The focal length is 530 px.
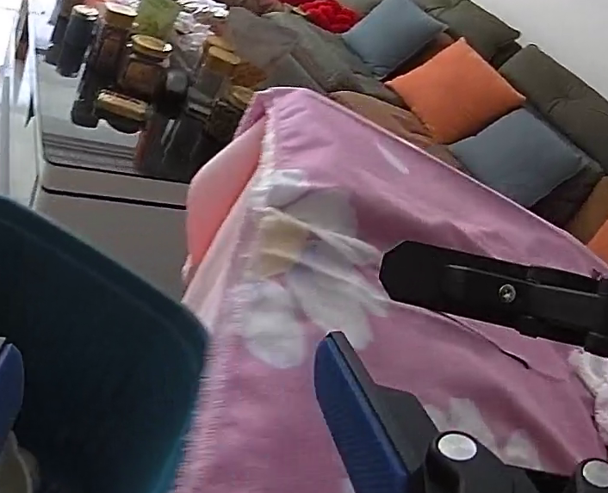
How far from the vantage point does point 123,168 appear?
0.856m

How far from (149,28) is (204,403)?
42.00 inches

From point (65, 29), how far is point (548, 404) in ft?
4.030

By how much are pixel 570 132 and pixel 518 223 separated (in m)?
1.526

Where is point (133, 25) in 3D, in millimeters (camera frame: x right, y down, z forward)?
(-363, -495, 1066)

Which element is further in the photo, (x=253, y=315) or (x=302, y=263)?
(x=302, y=263)

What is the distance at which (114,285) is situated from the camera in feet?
0.871

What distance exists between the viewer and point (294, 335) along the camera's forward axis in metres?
0.230

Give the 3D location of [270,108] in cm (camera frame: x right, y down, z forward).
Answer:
(-2.8, -12.4, 47.0)

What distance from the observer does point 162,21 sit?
105.7 cm

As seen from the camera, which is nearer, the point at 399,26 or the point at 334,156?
the point at 334,156

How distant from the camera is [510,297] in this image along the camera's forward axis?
0.157m

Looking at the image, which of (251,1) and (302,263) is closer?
(302,263)

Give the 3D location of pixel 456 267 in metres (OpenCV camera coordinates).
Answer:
(0.050, 0.007, 0.167)

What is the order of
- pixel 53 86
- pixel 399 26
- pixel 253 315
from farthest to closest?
pixel 399 26 → pixel 53 86 → pixel 253 315

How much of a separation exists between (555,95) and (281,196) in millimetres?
1936

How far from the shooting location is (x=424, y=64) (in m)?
2.103

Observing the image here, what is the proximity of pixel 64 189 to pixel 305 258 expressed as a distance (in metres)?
0.608

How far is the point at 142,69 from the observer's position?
3.169ft

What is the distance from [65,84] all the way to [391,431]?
1074 millimetres

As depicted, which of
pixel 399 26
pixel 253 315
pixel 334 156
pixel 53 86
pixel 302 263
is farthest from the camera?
pixel 399 26

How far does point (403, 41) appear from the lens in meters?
2.191

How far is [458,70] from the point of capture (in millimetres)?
1964
